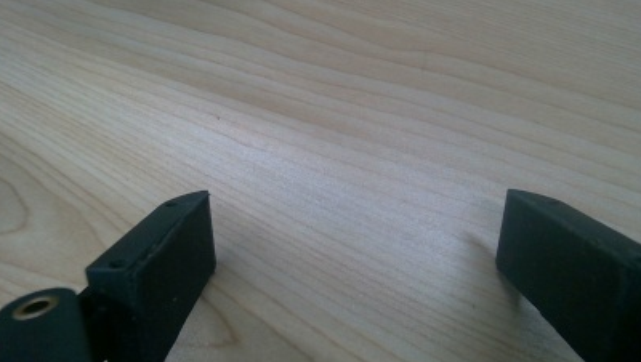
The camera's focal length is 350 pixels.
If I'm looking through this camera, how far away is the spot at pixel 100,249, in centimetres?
11.2 cm
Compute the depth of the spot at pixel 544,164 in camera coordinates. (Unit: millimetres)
120 mm
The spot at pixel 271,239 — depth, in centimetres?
11.1 cm
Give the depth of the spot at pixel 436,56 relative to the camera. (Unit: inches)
5.7 in
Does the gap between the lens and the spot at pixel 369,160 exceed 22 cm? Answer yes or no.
no
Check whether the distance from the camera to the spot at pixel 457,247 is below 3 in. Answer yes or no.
no
